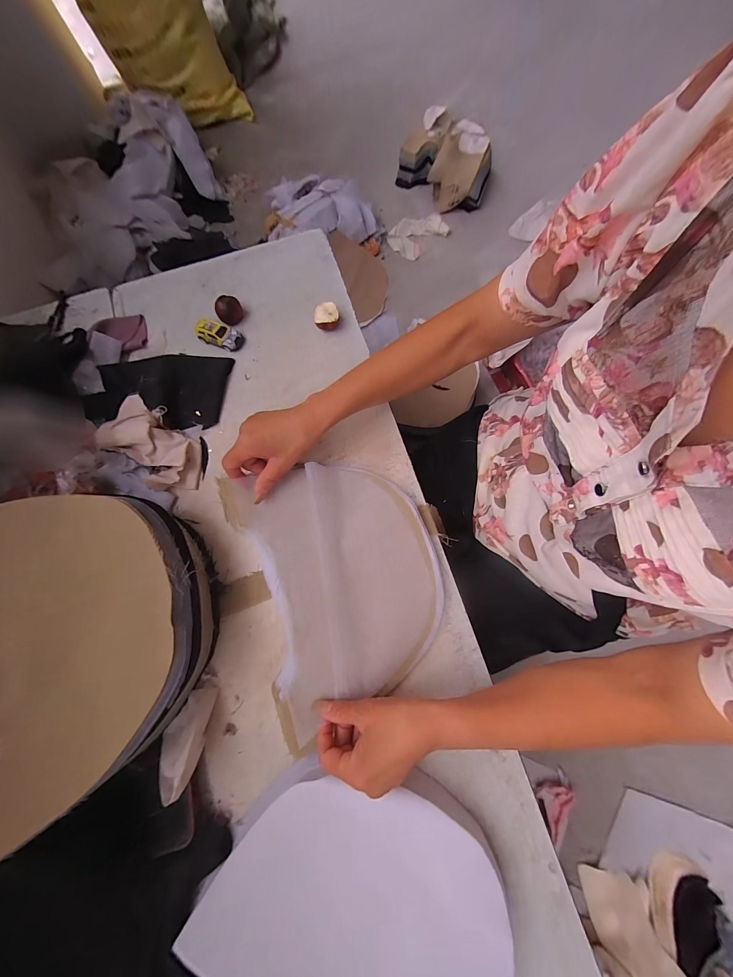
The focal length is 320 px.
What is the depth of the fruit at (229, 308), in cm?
44.9
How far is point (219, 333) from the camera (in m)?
0.427
